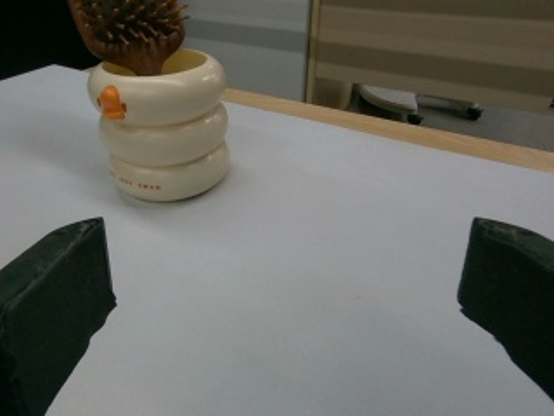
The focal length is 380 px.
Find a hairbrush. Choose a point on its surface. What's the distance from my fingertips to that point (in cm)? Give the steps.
Where the fingertips would meet: at (280, 229), depth ≈ 11.2 cm
Hairbrush: at (132, 30), depth ≈ 27.4 cm
Forward = object depth − fingertip depth = 27.4 − 11.2 = 16.2 cm
Right of the fingertips ≈ -9.5 cm
Down from the fingertips ≈ -13.6 cm
Distance = √(forward² + right² + down²) = √(16.2² + (-9.5)² + (-13.6)²) = 23.2 cm
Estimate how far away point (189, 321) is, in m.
0.213
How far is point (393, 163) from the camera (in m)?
0.351
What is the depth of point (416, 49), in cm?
126.0
